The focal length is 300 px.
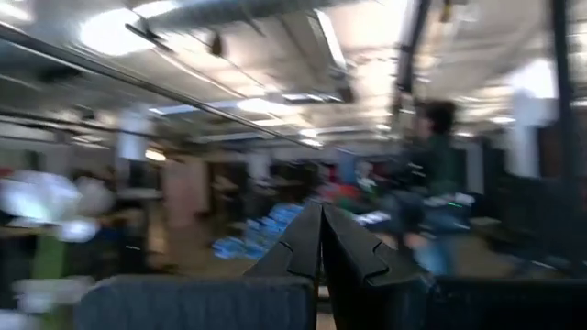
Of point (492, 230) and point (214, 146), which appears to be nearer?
point (492, 230)

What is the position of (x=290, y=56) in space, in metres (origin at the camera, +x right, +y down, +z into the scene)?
(-0.067, -1.454, 3.882)

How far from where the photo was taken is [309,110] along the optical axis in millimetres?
5294

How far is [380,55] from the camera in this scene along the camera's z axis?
3795mm

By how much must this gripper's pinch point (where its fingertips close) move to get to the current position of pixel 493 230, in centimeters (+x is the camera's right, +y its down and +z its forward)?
(190.3, 59.0, 272.9)

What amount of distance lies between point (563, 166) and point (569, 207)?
0.091 m

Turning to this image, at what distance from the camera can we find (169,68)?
4054 millimetres

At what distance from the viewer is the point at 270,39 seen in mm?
3547

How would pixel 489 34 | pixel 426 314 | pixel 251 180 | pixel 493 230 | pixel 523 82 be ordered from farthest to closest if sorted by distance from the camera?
pixel 251 180, pixel 523 82, pixel 489 34, pixel 493 230, pixel 426 314

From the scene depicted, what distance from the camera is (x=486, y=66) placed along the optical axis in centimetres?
395.9

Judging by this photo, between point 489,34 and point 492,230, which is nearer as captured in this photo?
point 492,230

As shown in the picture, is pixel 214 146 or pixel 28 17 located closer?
pixel 28 17

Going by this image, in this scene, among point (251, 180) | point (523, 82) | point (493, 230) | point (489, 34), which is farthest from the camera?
point (251, 180)

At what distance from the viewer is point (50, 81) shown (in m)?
4.016

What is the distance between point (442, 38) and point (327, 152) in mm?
2614

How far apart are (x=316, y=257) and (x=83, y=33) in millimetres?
4066

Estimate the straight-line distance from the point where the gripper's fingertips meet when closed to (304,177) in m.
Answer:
5.324

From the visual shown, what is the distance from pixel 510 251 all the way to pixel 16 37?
204.57 inches

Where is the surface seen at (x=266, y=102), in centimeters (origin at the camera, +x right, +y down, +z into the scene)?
(-50.1, -112.7, 513.7)

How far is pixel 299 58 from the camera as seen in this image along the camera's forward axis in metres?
3.928

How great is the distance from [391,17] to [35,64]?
4243mm

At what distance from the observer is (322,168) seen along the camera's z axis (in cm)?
543.9

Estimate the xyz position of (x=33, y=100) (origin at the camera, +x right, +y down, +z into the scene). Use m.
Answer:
(-4.007, -1.026, 4.495)

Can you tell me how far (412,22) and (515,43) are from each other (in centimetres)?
175.9

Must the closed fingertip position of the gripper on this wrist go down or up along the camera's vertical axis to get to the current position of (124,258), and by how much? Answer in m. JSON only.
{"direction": "down", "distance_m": 1.035}

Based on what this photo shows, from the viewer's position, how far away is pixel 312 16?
3.184 m

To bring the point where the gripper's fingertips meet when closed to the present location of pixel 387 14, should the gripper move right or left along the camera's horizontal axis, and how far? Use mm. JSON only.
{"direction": "right", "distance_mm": 948}
